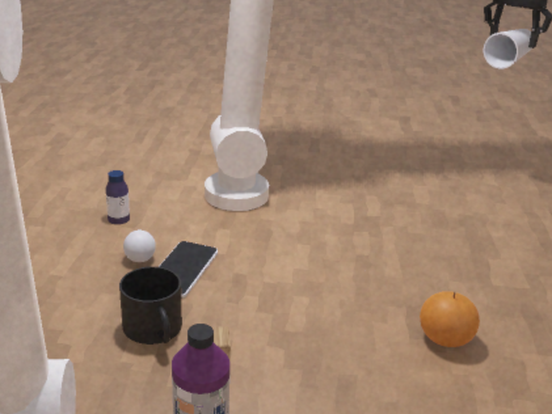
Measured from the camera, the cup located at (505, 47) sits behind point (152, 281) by 14.3 in.
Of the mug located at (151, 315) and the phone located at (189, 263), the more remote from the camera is the phone.
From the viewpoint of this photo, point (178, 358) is 30.8 in away.
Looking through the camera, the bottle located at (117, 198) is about 49.5 in away.
